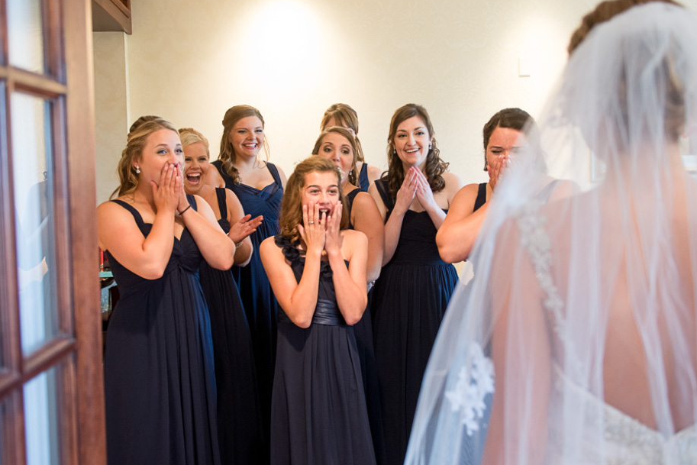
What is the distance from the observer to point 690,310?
0.92 m

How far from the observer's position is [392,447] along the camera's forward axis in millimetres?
2310

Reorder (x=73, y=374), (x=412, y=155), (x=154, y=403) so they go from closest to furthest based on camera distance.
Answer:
(x=73, y=374), (x=154, y=403), (x=412, y=155)

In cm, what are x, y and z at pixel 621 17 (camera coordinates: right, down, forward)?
(42, -34, 91)

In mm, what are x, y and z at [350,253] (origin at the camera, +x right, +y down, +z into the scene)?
(8, 66, 1944)

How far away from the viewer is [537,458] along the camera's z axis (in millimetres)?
986

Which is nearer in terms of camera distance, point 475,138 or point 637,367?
point 637,367

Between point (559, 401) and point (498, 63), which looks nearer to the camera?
point (559, 401)

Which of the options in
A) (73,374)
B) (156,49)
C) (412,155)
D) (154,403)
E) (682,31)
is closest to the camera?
(682,31)

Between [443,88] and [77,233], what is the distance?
325 cm

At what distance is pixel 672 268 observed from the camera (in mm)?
907

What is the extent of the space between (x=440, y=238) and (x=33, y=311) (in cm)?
134

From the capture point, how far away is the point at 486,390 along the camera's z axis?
1.05 meters

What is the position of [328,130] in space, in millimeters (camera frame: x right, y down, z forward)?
(-87, -447, 2596)

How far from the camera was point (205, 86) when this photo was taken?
3.84 metres

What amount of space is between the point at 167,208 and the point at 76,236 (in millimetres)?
844

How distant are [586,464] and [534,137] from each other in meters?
0.54

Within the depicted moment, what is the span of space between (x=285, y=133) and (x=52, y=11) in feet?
9.60

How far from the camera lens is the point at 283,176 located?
10.1 feet

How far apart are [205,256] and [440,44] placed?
2.54 m

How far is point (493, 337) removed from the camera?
40.3 inches

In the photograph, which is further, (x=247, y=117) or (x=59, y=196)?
(x=247, y=117)

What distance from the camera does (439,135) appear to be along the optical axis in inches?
156
